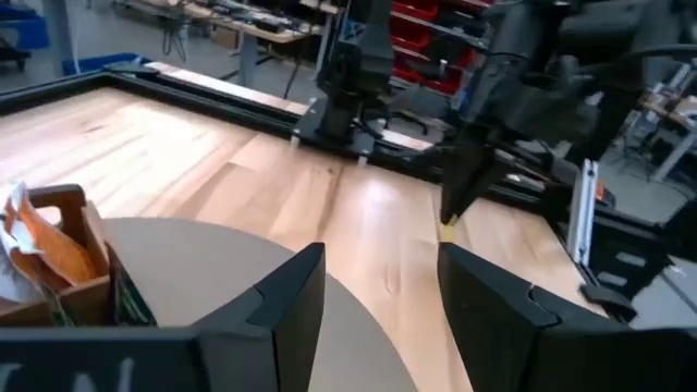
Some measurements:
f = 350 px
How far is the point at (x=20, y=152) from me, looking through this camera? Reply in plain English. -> It's roughly 35.5 cm from the lens.
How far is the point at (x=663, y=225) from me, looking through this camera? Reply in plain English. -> It's roughly 59.5 cm from the lens.
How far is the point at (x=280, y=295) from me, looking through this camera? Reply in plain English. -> It's roughly 7.1 cm from the lens.
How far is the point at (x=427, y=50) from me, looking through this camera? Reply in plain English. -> It's roughly 337.4 cm from the lens.
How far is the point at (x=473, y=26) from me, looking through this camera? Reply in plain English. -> It's roughly 335.2 cm from the lens.
